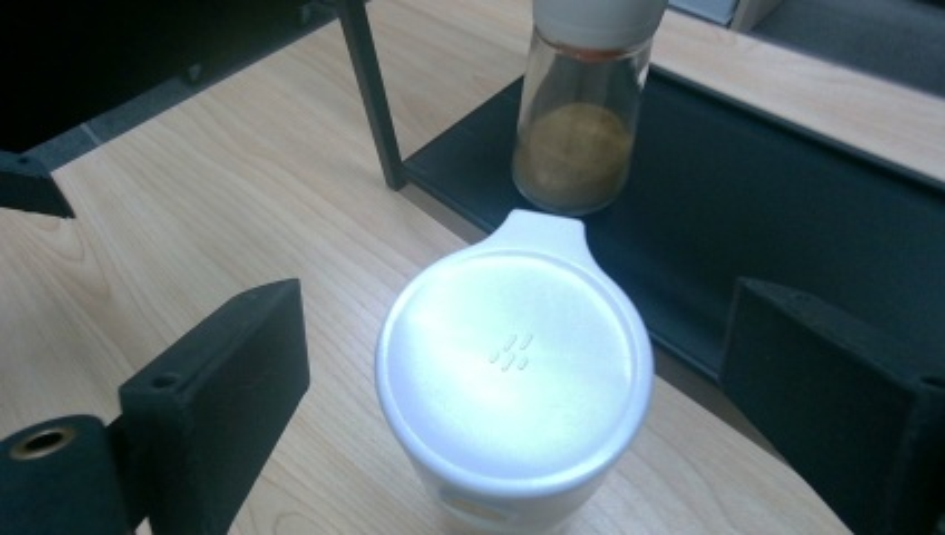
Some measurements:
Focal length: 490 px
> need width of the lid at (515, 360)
Close to 7.5 cm.
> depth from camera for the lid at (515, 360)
Roughly 13.4 cm.
